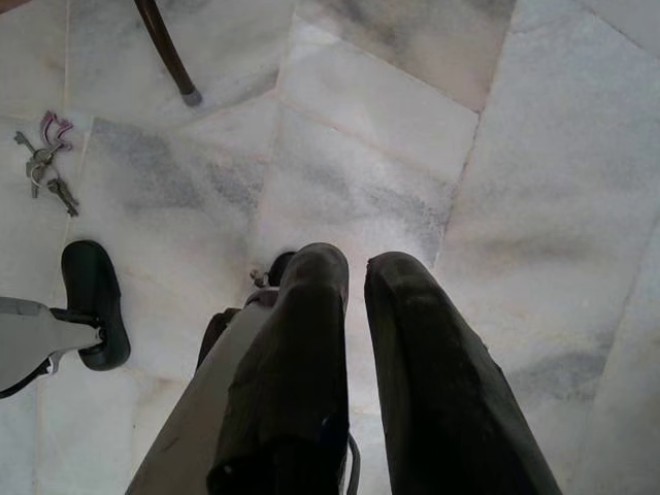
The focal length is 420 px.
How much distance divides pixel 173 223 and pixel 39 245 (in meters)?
0.199

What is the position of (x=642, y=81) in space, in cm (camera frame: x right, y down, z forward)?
(49.3, -25.1, 64.4)

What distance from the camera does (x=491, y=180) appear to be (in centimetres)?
64.0

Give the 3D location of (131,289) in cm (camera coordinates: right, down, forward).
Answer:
(-29.7, 7.0, 63.4)

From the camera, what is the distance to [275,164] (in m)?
0.624

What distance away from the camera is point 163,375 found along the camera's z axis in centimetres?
64.7

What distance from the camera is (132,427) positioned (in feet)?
2.150

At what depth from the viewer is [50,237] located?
618 mm

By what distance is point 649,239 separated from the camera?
0.658 metres

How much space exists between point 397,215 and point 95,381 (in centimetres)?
53.3

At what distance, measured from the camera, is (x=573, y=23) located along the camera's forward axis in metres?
0.631

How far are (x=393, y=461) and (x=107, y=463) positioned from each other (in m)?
0.762

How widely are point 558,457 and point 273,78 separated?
2.465 ft

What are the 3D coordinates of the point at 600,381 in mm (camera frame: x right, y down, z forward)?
(445, 224, 670)

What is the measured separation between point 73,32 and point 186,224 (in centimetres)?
31.4

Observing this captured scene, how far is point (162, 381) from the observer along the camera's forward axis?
64.8 cm

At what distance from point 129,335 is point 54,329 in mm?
163

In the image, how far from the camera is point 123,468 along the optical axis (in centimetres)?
66.3
